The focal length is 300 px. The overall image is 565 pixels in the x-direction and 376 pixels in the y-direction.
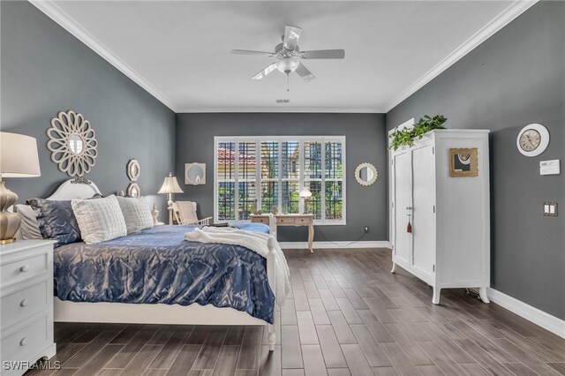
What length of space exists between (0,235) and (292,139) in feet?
16.4

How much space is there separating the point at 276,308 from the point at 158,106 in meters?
4.18

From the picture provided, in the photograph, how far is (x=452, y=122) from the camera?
13.3ft

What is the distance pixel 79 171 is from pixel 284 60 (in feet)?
8.26

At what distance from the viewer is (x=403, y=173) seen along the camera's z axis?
408 centimetres

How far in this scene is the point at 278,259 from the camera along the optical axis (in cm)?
259

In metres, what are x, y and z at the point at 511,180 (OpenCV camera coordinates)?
(2.31, -0.08, 3.03)

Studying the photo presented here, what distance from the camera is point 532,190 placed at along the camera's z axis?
278 centimetres

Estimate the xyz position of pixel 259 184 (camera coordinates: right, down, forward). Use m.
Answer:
(-0.49, -0.07, 6.35)

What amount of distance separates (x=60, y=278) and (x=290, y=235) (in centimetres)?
439

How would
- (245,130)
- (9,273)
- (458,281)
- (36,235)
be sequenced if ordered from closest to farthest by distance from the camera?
(9,273)
(36,235)
(458,281)
(245,130)

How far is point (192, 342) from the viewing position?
2.39 metres

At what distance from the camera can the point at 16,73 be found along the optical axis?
8.11 ft

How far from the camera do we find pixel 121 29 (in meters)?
3.18

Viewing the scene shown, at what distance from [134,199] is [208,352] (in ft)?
7.00

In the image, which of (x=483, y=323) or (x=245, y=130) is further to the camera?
(x=245, y=130)

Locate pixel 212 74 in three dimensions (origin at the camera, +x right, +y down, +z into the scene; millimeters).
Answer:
(-1026, -1658, 4387)

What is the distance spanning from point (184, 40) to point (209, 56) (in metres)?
0.46

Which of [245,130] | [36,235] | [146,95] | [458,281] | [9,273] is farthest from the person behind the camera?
[245,130]

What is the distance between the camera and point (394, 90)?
517cm

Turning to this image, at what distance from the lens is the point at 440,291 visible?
3363 millimetres

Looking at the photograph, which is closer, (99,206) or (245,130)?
(99,206)
